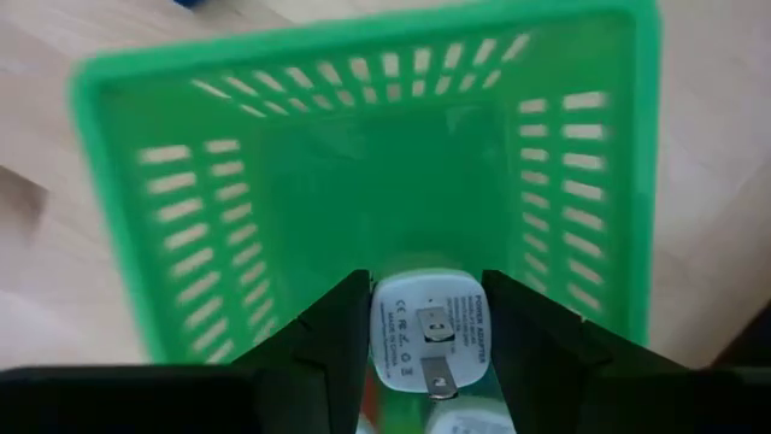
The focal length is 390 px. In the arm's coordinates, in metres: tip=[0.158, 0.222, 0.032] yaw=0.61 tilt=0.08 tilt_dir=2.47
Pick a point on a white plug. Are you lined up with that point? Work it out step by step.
White plug: pixel (429, 317)
Where the gripper would land: (425, 285)
Error right in the picture ≈ 0.000 m
Error up in the picture ≈ 0.001 m
Picture right, in the arm's axes = (cos(yaw), sin(yaw)) = (cos(0.61), sin(0.61)) = (0.820, 0.573)
Picture up, in the arm's axes = (-sin(yaw), cos(yaw)) = (-0.573, 0.820)
Move = error right · picture right + error up · picture up = 0.000 · (0.820, 0.573) + 0.001 · (-0.573, 0.820) = (-0.001, 0.001) m
New position = tip + move = (0.158, 0.222) + (-0.001, 0.001) = (0.157, 0.223) m
Distance to move = √((-0.001)² + 0.001²) = 0.001 m
Lined up (within 0.02 m)? 0.001 < 0.02, so yes
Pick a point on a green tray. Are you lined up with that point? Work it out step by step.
Green tray: pixel (389, 144)
Where the gripper would land: (425, 285)
Error right in the picture ≈ -0.011 m
Error up in the picture ≈ 0.036 m
Picture right, in the arm's axes = (cos(yaw), sin(yaw)) = (cos(0.61), sin(0.61)) = (0.820, 0.573)
Picture up, in the arm's axes = (-sin(yaw), cos(yaw)) = (-0.573, 0.820)
Move = error right · picture right + error up · picture up = -0.011 · (0.820, 0.573) + 0.036 · (-0.573, 0.820) = (-0.030, 0.023) m
New position = tip + move = (0.158, 0.222) + (-0.030, 0.023) = (0.128, 0.245) m
Distance to move = √((-0.030)² + 0.023²) = 0.038 m
Lined up (within 0.02 m)? 0.038 ≥ 0.02, so no
